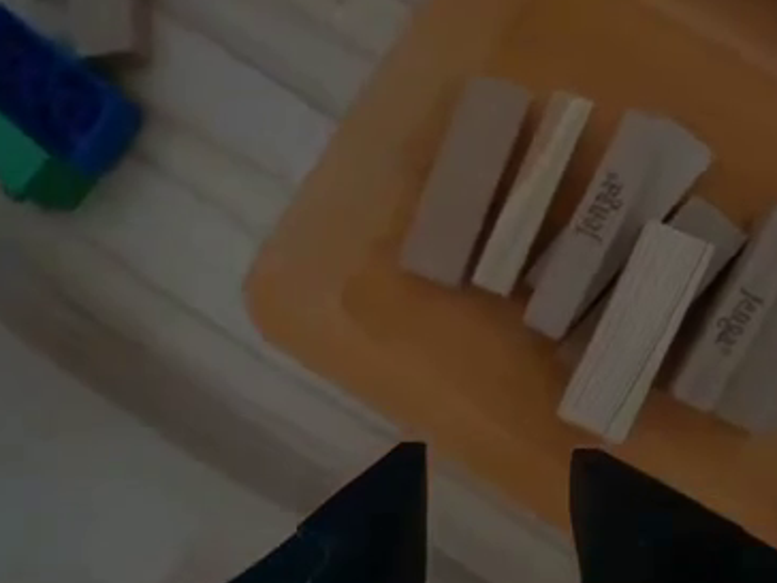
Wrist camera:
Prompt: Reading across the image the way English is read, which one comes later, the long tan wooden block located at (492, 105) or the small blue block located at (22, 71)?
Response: the long tan wooden block

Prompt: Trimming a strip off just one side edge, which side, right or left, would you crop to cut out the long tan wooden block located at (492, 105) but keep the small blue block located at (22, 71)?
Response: right

